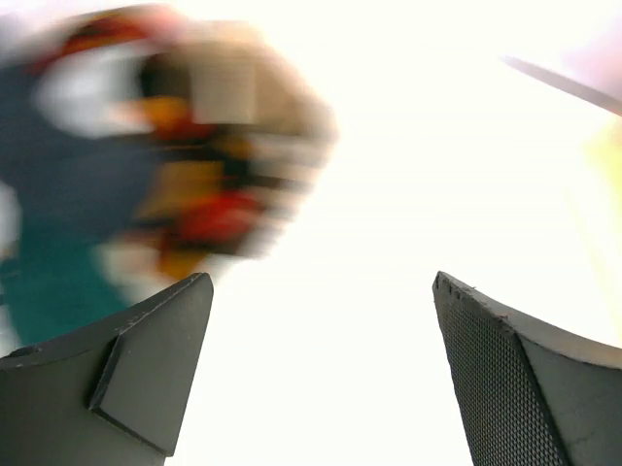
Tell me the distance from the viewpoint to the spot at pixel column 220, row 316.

0.339 meters

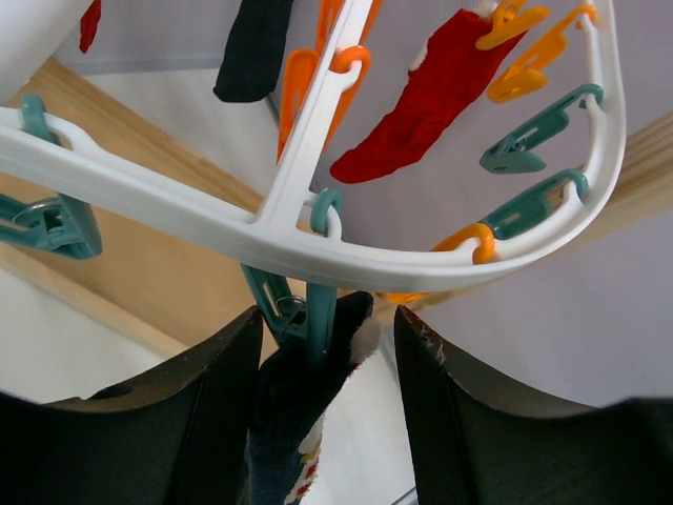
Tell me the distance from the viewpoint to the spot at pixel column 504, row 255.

0.123 meters

